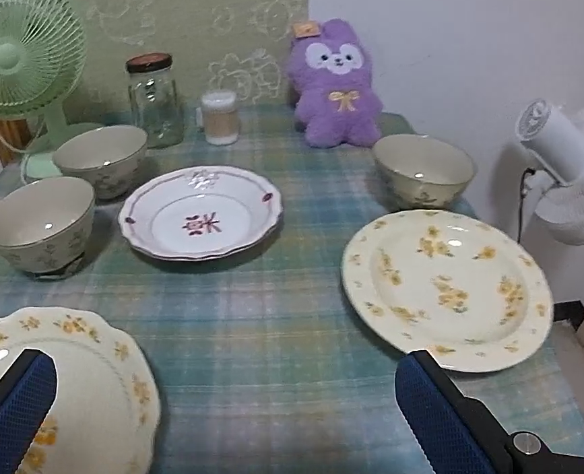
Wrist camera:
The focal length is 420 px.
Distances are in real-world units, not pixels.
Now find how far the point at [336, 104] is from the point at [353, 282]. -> Just about 33.9 cm.
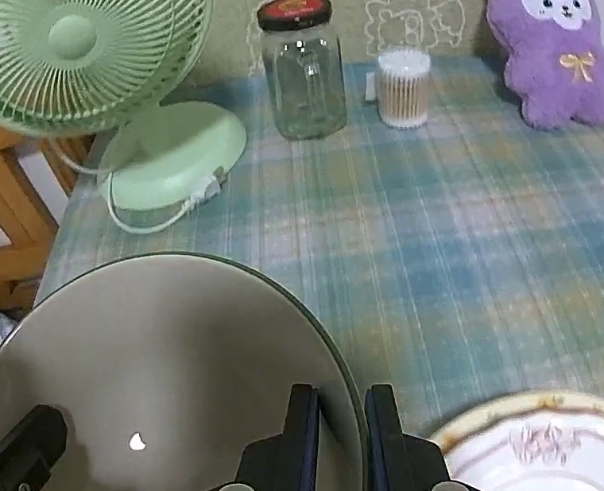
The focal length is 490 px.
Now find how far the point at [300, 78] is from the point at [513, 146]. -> Just about 22.6 cm.
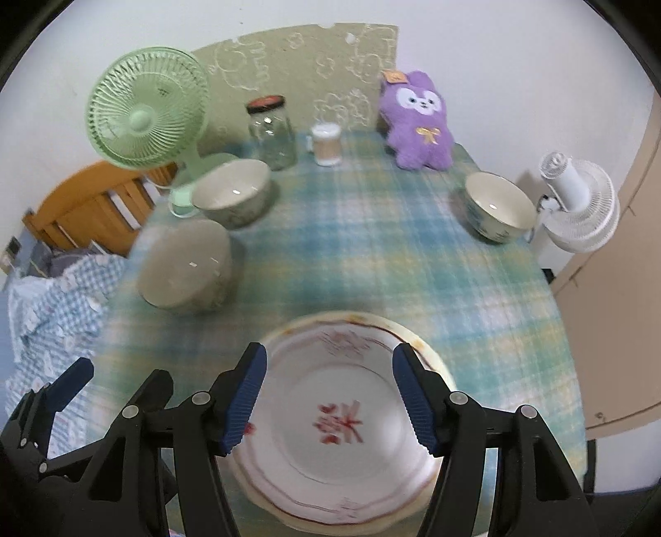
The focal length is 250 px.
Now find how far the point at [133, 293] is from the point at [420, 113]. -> Just about 58.3 cm.
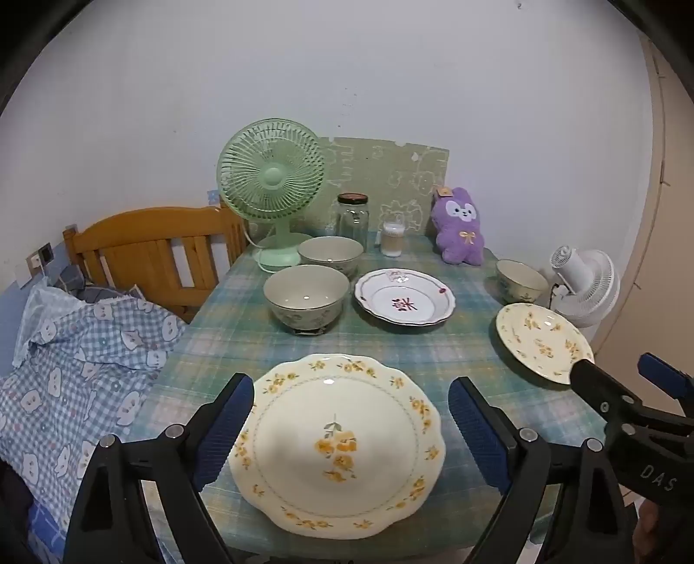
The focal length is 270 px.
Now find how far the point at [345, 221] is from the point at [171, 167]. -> Just about 58.2 cm.
